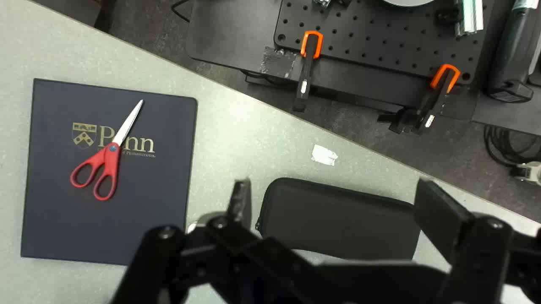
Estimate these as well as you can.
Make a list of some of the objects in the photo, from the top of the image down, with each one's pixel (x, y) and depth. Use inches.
black perforated metal plate: [378, 33]; 18.1 in
orange black clamp: [312, 41]; 18.0 in
white paper scrap: [321, 154]; 19.8 in
red scissors: [109, 156]; 19.8 in
black zippered case: [300, 214]; 18.3 in

